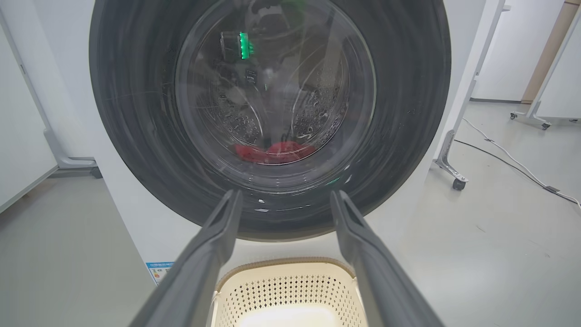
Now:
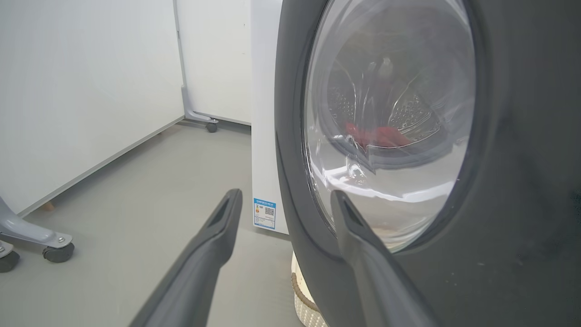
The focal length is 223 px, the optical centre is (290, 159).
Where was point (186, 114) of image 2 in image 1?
[59, 163]
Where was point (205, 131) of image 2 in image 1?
[90, 178]
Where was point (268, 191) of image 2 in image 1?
[162, 251]
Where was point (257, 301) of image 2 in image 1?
out of view
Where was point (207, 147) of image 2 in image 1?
[94, 200]
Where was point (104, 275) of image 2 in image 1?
out of view
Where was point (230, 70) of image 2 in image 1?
hidden
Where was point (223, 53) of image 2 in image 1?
hidden
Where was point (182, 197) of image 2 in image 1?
[59, 280]
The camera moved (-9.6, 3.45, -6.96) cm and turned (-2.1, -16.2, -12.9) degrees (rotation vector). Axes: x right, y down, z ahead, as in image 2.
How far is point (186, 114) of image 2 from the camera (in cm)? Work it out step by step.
Same point in image 1: (59, 163)
Lens distortion: too large to triangulate
Estimated depth ≈ 118.3 cm
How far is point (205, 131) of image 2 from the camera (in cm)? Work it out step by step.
Same point in image 1: (90, 178)
Lens distortion: too large to triangulate
Estimated depth ≈ 117.5 cm
